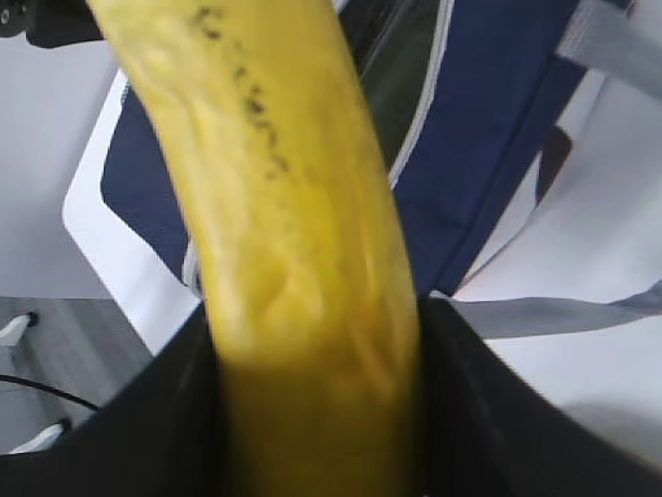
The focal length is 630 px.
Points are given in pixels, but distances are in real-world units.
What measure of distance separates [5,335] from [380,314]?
229.2 cm

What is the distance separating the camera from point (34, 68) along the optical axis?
2.223ft

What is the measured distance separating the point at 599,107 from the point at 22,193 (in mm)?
652

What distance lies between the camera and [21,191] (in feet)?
2.463

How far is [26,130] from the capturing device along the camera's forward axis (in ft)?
2.334

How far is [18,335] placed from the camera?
212.2cm

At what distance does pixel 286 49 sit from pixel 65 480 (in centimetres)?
5.9

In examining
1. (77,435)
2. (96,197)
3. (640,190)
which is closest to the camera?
(77,435)

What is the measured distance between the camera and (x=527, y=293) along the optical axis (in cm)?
37.4

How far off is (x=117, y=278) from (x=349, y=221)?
25.28 inches

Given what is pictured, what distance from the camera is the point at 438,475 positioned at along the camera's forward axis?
103 millimetres

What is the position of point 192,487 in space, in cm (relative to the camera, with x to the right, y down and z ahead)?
(-1.9, 3.2, 8.8)

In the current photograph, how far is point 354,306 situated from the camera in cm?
9.0

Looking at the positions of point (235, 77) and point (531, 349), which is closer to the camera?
point (235, 77)

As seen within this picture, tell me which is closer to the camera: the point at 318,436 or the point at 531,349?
the point at 318,436

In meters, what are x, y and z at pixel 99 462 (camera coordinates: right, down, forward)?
(-0.025, 0.023, 0.071)

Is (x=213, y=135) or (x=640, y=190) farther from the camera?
(x=640, y=190)

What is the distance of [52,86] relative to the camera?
70.1cm

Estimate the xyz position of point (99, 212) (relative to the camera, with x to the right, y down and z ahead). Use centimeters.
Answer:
(-26.4, -4.2, 72.4)

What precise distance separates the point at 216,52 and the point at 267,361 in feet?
0.143

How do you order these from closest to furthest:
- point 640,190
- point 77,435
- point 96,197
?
point 77,435, point 640,190, point 96,197

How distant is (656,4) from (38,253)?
0.736 metres

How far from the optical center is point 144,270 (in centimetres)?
65.4
